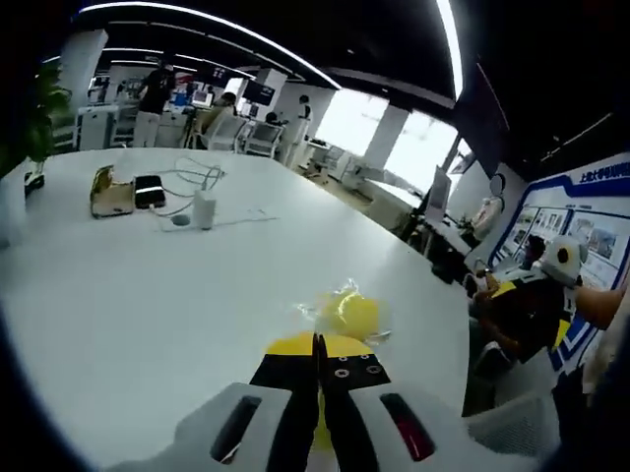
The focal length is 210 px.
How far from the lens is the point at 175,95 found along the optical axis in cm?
294.2

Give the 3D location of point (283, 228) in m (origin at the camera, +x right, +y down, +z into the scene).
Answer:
(-0.085, -0.017, 0.486)

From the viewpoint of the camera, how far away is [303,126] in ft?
10.596

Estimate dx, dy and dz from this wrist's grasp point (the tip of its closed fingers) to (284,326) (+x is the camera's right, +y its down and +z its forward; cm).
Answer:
(-4.3, 7.1, 13.2)

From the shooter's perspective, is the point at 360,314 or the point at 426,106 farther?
the point at 426,106

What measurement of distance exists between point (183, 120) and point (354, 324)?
10.423 ft

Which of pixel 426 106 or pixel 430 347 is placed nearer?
pixel 430 347

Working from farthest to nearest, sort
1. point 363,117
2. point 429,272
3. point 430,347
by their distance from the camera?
1. point 363,117
2. point 429,272
3. point 430,347

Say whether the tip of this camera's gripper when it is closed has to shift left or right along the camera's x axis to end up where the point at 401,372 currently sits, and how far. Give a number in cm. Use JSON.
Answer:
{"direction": "right", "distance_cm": 12.6}

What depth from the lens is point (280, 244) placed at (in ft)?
1.392

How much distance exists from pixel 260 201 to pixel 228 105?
7.534 feet

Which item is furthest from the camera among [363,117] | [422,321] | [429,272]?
[363,117]

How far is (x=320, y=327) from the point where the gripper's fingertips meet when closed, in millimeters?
174

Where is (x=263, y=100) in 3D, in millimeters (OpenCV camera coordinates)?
(-985, -2387, 3018)

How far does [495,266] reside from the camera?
2899 mm

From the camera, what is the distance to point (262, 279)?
31.6cm

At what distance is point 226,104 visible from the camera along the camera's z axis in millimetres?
2008

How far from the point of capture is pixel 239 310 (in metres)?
0.248

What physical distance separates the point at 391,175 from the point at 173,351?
494.9 centimetres

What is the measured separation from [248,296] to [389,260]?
0.429m

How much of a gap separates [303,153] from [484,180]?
13.175 ft

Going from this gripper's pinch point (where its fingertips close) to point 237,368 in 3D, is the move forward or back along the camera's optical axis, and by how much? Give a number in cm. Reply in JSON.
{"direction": "forward", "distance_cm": 5.4}

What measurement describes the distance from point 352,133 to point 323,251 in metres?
5.263

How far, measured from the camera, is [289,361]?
7.6cm

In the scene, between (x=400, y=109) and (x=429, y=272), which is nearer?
(x=429, y=272)

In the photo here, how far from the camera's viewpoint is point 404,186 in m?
4.389

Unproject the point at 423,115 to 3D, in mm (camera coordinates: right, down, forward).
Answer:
(2452, -2826, 3834)
